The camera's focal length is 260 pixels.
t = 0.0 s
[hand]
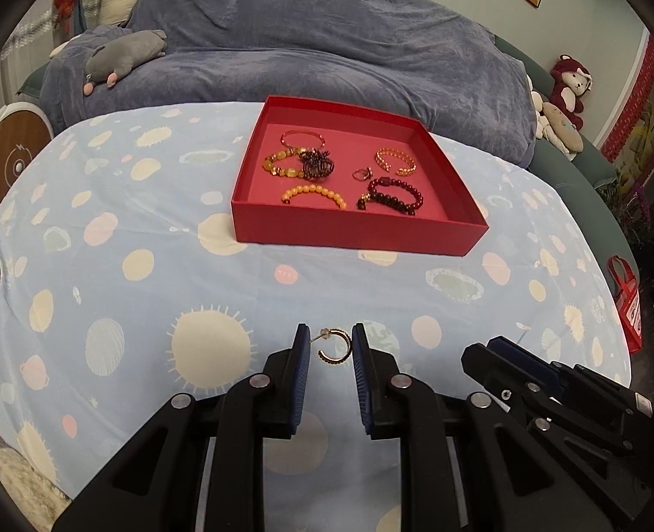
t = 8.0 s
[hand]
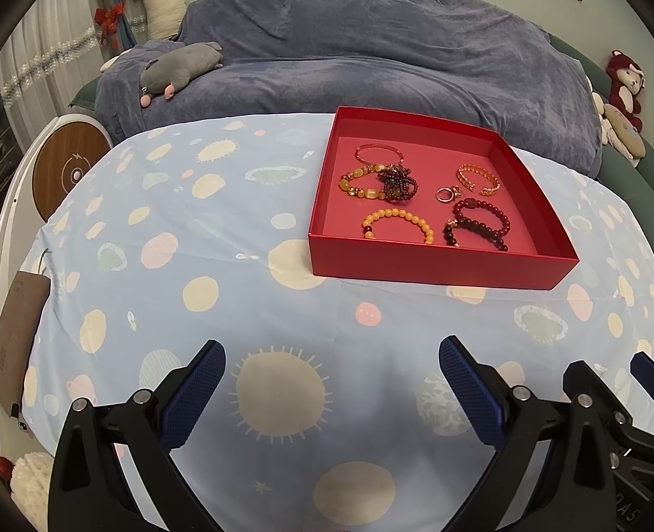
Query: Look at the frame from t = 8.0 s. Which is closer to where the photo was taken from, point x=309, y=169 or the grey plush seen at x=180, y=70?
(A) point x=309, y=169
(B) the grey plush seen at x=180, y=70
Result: A
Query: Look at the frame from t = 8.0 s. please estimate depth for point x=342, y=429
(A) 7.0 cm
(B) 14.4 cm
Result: B
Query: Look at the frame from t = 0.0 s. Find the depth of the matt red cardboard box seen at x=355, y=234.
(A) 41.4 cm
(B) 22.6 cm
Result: B
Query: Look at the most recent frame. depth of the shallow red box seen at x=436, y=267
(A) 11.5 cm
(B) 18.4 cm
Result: B
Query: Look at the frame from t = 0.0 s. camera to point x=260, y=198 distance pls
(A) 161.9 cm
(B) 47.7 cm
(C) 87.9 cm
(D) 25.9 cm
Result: D
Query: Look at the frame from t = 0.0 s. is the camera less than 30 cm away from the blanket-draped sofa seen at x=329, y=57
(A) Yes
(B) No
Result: B
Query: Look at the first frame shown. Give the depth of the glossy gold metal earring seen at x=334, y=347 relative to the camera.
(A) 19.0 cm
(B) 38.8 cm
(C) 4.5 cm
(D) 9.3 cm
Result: A
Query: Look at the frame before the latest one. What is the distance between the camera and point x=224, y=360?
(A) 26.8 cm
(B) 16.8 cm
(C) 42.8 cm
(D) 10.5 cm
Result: B
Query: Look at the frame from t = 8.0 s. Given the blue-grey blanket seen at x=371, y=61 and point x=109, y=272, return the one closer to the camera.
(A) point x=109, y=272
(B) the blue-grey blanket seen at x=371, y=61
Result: A
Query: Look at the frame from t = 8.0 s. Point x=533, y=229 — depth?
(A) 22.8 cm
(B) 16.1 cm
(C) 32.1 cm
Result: A
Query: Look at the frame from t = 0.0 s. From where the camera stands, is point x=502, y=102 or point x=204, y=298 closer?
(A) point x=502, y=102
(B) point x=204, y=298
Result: B
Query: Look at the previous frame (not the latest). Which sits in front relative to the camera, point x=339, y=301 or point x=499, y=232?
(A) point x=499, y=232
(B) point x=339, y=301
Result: B
